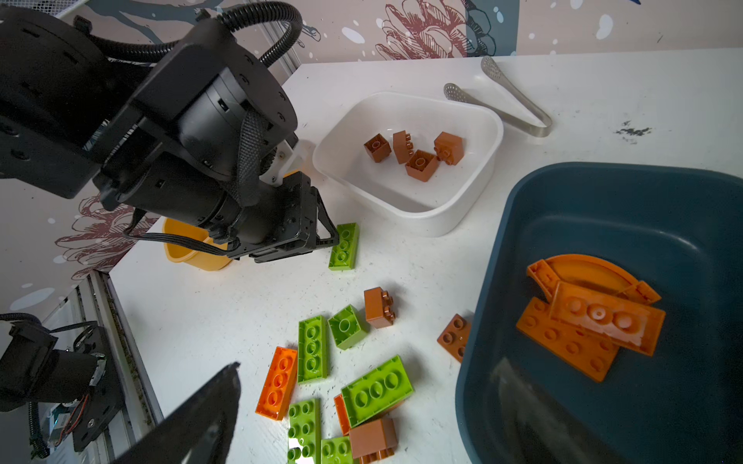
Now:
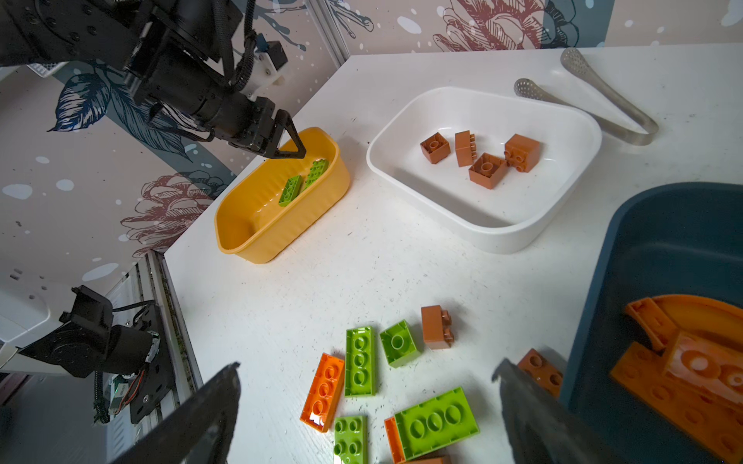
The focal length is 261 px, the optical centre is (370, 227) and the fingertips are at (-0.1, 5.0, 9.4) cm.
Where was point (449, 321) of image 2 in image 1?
[389, 301]
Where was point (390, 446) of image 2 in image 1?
[339, 419]
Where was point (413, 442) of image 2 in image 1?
[358, 411]
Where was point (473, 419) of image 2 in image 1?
[409, 381]
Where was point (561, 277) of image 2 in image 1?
[481, 252]
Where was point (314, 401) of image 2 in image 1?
[269, 392]
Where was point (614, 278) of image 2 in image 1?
[518, 247]
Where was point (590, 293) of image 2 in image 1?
[490, 258]
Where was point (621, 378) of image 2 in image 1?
[523, 328]
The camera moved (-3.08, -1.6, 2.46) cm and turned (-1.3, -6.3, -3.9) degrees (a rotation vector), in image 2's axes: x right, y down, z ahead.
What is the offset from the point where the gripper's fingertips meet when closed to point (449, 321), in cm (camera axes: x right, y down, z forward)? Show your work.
Match in image 1: (389, 301)
Lens distortion: small
With the camera's turn undone = (389, 301) rotated by (1.3, 6.3, 3.9) degrees = (413, 298)
Disparity in x = 413 − 449 = -36 px
Pixels from centre = 413 − 370 = 43 px
Depth = (focal length × move right − pixels from centre × move ahead) / disparity = (261 × (-3.08) − 43 × 2.46) / (-36) = (-803.88 − 105.78) / (-36) = -909.66 / (-36) = 25.3 cm
Right of the camera ≈ 7.6 cm
Down from the camera ≈ 8.6 cm
Offset = (right, down, depth) − fingertips = (7.6, 8.6, 25.3) − (-0.1, 5.0, 9.4) = (7.7, 3.6, 15.9) cm
Between the fingers? no
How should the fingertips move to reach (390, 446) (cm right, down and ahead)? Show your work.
Match in image 1: (339, 419)
Lens distortion: small
With the camera's turn undone = (339, 419) rotated by (1.3, 6.3, 3.9) degrees = (356, 407)
Disparity in y = 407 − 446 = -39 px
Pixels from centre = 407 − 227 = 180 px
Depth = (focal length × move down − pixels from centre × move ahead) / disparity = (261 × (-1.6) − 180 × 2.46) / (-39) = (-417.6 − 442.8) / (-39) = -860.4 / (-39) = 22.1 cm
Right of the camera ≈ 1.7 cm
Down from the camera ≈ 17.4 cm
Offset = (right, down, depth) − fingertips = (1.7, 17.4, 22.1) − (-0.1, 5.0, 9.4) = (1.8, 12.4, 12.7) cm
Between the fingers? no
